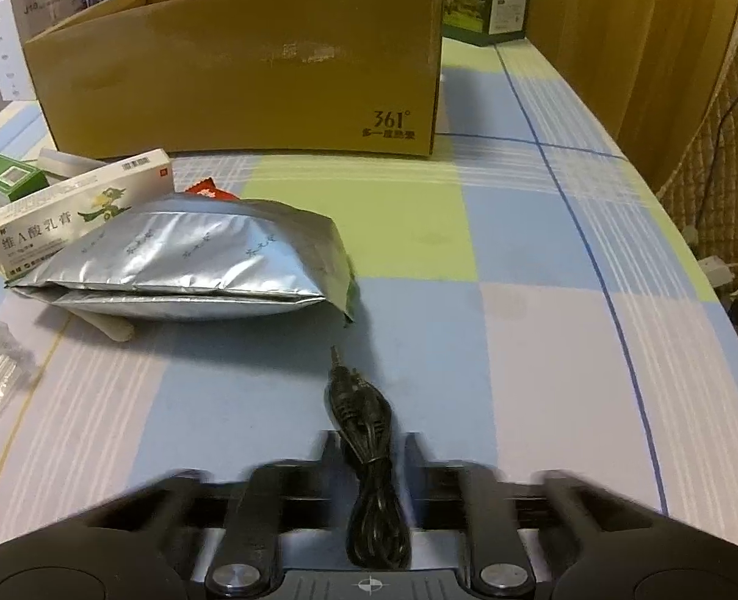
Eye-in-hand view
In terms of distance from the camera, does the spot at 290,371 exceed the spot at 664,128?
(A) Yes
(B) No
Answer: B
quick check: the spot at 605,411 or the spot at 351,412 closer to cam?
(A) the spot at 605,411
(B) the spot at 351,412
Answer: B
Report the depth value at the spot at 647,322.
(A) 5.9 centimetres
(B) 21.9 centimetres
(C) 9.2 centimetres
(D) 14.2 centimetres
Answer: B
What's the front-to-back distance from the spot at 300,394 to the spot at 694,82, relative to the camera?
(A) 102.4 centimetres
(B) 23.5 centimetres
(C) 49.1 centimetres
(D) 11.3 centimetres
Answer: C
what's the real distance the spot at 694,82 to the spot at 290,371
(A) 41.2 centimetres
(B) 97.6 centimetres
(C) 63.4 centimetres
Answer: B
